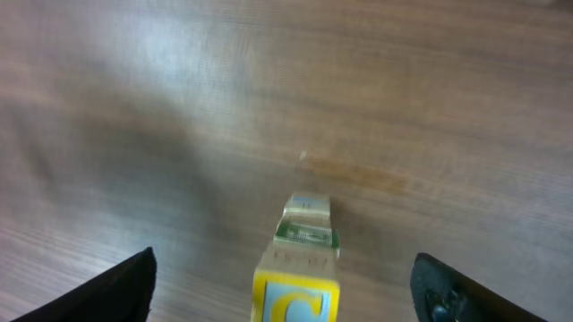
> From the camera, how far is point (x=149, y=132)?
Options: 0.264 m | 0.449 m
0.264 m
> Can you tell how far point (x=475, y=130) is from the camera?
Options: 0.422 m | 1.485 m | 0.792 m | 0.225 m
0.225 m
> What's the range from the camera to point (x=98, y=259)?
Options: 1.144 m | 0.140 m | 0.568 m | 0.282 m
0.282 m
